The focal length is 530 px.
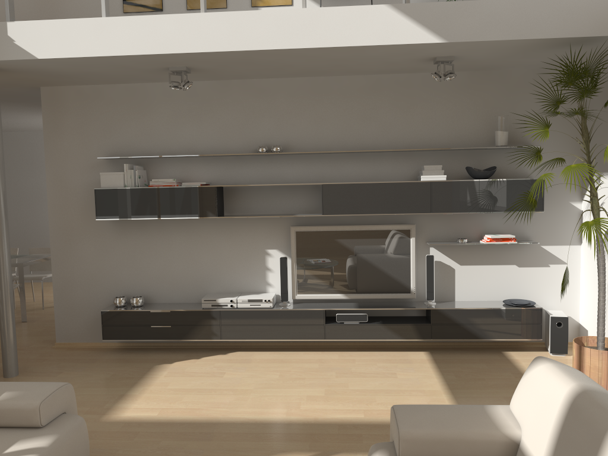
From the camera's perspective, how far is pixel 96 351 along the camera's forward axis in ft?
17.6

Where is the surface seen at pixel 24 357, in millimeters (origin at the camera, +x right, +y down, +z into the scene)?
(-2789, 1286, 5245)

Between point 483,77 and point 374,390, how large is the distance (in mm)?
3098

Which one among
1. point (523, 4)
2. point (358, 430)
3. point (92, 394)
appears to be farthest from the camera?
point (92, 394)

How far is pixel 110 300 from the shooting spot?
216 inches

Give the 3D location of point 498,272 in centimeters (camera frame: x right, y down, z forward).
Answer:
(192, 44, 519)

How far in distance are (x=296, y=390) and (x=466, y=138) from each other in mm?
2864

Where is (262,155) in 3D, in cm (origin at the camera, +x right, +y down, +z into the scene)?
(-42, -72, 526)

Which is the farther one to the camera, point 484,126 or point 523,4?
point 484,126

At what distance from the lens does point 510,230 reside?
16.9ft

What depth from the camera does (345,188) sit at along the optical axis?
4.93 meters

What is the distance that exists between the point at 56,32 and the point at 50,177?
68.3 inches

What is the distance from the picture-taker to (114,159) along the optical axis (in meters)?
5.36

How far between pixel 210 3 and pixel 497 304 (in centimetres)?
404

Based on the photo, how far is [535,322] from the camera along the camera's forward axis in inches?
193

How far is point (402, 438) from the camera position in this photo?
7.50 feet

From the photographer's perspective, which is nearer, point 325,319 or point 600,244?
point 600,244

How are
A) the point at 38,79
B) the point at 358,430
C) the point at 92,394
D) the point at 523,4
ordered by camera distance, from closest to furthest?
the point at 358,430, the point at 523,4, the point at 92,394, the point at 38,79

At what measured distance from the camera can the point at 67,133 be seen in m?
5.37

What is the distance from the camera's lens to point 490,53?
436 cm

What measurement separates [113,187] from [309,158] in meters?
1.93

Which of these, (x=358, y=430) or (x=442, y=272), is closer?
(x=358, y=430)

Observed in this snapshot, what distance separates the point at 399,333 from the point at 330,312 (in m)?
0.74
